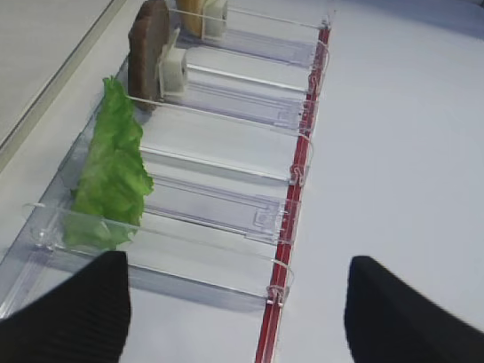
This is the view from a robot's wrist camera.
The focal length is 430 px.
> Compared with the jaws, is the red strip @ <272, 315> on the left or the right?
I'd say right.
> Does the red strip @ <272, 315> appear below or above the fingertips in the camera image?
In the camera image, the red strip @ <272, 315> is below the fingertips.
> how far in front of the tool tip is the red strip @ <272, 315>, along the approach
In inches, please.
Around 5.3 inches to go.
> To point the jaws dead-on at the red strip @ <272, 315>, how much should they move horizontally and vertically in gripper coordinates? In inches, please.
Go 0.8 inches to the right and 4.7 inches down.
